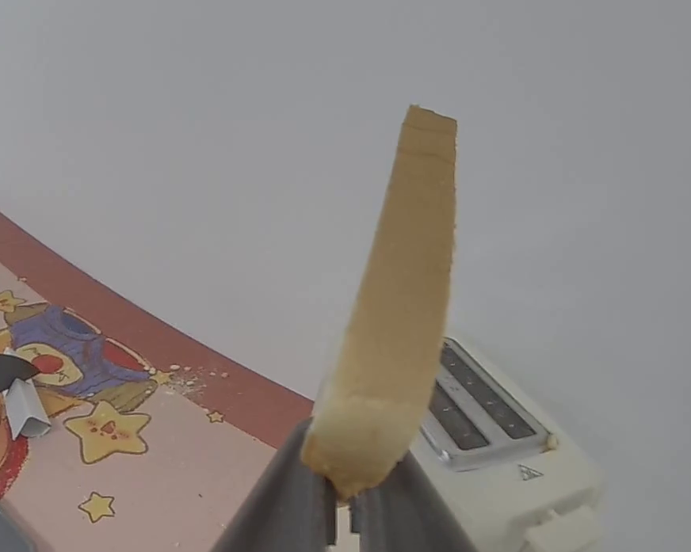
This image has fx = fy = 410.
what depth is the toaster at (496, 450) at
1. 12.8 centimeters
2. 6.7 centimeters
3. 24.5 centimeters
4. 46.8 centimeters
3. 24.5 centimeters
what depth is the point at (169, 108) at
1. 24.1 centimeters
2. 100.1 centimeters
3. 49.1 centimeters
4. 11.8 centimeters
3. 49.1 centimeters
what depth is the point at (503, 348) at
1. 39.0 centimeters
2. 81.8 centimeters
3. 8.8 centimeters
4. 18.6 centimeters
1. 39.0 centimeters
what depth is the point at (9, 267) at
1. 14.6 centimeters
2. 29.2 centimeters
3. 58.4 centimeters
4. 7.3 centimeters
3. 58.4 centimeters
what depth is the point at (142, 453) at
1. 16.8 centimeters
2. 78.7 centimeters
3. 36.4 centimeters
3. 36.4 centimeters
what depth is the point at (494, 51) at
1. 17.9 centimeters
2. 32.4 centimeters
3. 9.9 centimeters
2. 32.4 centimeters
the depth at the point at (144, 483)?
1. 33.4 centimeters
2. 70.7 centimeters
1. 33.4 centimeters
